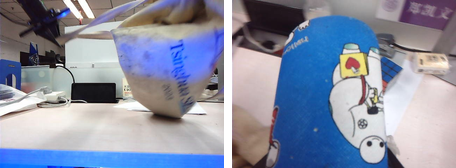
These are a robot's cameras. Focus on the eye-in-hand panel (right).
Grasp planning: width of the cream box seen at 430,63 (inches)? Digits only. 2.3
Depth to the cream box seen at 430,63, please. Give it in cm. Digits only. 42.5
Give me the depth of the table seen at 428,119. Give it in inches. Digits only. 14.4
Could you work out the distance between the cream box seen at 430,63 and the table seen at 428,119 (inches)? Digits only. 6.0
